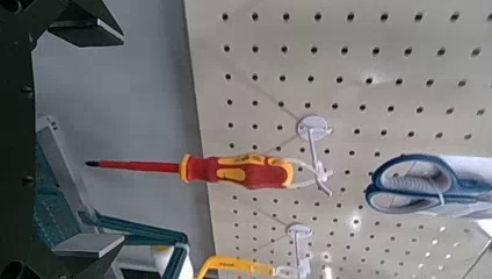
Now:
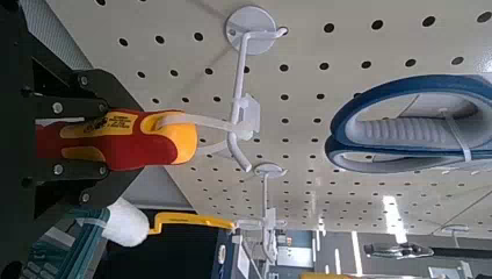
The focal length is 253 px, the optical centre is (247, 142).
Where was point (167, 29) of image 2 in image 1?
[262, 121]
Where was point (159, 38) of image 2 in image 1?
[254, 126]
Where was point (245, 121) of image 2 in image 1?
[321, 172]
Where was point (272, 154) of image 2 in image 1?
[304, 215]
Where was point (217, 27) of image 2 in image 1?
[293, 123]
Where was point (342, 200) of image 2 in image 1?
[354, 267]
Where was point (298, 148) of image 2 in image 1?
[325, 212]
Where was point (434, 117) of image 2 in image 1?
[422, 177]
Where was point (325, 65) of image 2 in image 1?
[352, 152]
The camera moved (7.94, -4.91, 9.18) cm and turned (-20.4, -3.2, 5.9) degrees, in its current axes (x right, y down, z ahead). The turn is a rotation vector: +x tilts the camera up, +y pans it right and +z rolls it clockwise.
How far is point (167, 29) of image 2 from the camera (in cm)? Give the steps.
Same point in image 1: (262, 121)
Lens distortion: small
With the camera's turn undone = (262, 121) rotated by (20.4, 3.2, -5.9) degrees = (271, 21)
Shift in x = 271 - 167 = 104 px
Pixels from centre = 271 - 247 = 24 px
Depth = (focal length × move right - pixels from centre × move ahead) / shift = (253 × 7.94 - 24 × 9.18) / 104 = (2008.82 - 220.32) / 104 = 1788.5 / 104 = 17.2 cm
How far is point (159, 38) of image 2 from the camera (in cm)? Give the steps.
Same point in image 1: (254, 126)
Lens distortion: small
With the camera's turn undone = (254, 126) rotated by (20.4, 3.2, -5.9) degrees = (263, 28)
Shift in x = 263 - 159 = 104 px
Pixels from centre = 263 - 247 = 16 px
Depth = (focal length × move right - pixels from centre × move ahead) / shift = (253 × 7.94 - 16 × 9.18) / 104 = (2008.82 - 146.88) / 104 = 1861.94 / 104 = 17.9 cm
